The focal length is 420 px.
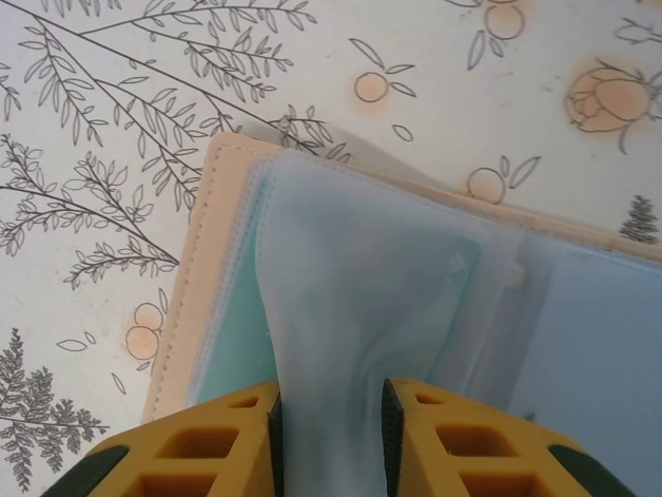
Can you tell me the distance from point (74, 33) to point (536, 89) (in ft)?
0.422

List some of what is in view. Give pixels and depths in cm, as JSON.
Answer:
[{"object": "open card holder", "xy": [191, 283], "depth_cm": 11.4}]

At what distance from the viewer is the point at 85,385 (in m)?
0.120

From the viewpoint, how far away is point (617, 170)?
101 millimetres

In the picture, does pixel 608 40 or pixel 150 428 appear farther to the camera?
pixel 608 40

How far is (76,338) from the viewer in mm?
121

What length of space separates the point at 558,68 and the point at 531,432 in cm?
8.6

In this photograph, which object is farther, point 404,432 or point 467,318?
point 467,318

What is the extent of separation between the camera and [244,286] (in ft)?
0.354

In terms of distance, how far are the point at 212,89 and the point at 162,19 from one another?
25 millimetres

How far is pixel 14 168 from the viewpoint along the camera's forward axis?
12.3 centimetres

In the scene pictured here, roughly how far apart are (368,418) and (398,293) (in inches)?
1.23

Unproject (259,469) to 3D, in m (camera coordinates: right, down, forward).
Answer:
(-0.011, 0.034, 0.063)

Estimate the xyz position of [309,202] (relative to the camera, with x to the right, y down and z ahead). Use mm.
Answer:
(-5, -11, 102)

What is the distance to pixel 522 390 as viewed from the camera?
0.100m

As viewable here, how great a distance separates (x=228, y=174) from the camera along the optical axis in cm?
11.3

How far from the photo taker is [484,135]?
0.105 metres
